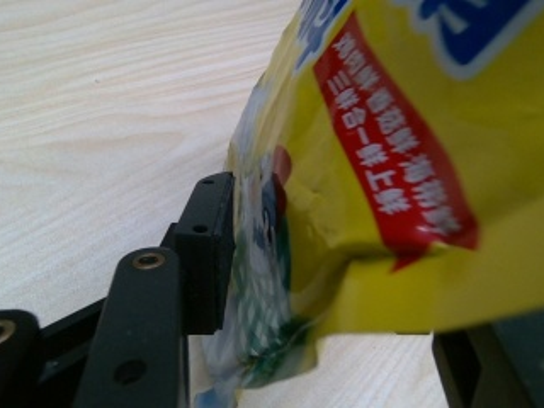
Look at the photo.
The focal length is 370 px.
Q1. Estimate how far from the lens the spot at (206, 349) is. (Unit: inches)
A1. Its depth is about 5.4 in.

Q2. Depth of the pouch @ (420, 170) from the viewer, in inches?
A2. Somewhere near 1.9 in.

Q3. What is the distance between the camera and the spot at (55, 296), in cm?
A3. I'd say 13.5 cm.

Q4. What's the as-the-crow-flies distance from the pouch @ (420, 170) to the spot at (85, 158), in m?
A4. approx 0.166 m

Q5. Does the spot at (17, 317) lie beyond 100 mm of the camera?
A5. no

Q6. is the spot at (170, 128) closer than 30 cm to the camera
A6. yes

